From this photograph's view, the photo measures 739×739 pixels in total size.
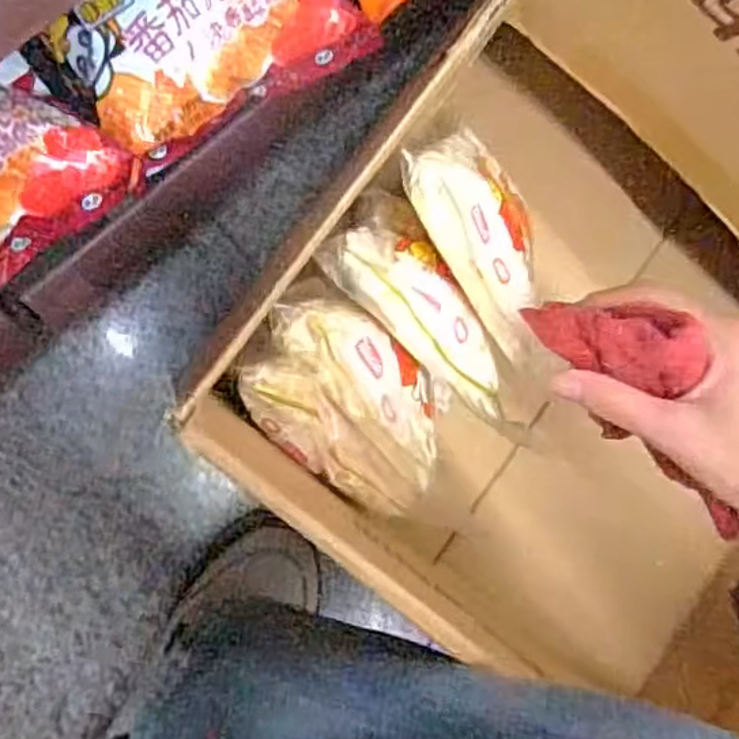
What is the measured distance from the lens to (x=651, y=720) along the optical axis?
30.6 centimetres

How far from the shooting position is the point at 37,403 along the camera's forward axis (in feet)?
1.955

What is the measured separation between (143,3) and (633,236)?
1.489ft

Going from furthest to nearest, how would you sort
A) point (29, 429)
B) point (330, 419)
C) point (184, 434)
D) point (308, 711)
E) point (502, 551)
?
point (502, 551) > point (29, 429) > point (330, 419) > point (308, 711) > point (184, 434)

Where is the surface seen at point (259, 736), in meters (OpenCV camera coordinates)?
(-0.056, 0.182, 0.421)

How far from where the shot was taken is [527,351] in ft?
1.627

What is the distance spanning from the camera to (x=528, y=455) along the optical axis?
0.669 m

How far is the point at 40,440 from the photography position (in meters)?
0.599

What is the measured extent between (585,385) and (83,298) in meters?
0.372

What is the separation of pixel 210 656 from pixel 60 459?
0.211 metres

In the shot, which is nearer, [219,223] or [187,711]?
[187,711]

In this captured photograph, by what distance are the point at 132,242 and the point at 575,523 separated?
1.391 ft

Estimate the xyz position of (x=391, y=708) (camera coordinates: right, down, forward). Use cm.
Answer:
(0.8, 14.6, 37.0)

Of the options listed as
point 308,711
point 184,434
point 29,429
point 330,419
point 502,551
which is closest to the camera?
point 184,434

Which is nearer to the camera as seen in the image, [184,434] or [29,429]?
[184,434]

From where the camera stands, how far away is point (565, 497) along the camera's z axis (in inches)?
27.03

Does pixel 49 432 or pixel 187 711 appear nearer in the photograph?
pixel 187 711

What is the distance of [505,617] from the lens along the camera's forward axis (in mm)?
700

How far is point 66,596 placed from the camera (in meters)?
0.611

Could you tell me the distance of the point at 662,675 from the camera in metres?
0.724

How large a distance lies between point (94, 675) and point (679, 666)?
47.5 cm

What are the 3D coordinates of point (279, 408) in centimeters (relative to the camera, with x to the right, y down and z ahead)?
(-5.2, 2.1, 45.9)

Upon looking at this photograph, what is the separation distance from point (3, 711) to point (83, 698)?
0.057m
